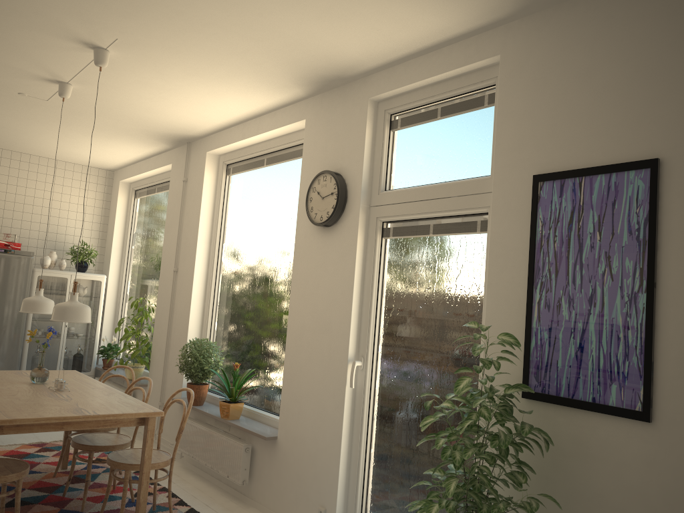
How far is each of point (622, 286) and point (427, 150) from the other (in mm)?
1453

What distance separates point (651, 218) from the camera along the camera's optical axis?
2.27 meters

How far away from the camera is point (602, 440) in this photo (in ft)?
7.63

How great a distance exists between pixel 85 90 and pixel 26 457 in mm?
2990

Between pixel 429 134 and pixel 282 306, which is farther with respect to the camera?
pixel 282 306

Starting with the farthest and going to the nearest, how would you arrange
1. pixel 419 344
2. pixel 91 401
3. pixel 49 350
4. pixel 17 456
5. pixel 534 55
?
pixel 49 350, pixel 17 456, pixel 91 401, pixel 419 344, pixel 534 55

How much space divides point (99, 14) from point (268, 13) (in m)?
0.95

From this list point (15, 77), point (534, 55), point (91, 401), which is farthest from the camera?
point (15, 77)

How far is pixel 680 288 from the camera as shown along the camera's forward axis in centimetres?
218

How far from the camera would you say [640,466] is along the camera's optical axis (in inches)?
86.9

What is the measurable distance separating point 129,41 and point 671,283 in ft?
10.2

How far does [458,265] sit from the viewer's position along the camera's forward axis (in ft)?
10.3

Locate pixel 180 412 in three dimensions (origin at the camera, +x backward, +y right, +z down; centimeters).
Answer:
(-521, -142, 141)

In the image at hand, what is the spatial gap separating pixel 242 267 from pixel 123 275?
279 centimetres

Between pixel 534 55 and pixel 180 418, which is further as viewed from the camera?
pixel 180 418

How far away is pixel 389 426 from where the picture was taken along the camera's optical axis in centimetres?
339

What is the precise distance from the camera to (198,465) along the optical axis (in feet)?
15.9

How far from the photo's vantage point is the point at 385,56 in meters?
3.43

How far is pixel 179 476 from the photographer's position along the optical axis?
4699mm

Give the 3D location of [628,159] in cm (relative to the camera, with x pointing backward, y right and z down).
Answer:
(-238, 115, -37)

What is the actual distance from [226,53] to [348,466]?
2.59 m

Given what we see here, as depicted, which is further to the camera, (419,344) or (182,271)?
(182,271)

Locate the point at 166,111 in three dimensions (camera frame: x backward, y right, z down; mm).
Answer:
(-4814, -1425, -1140)
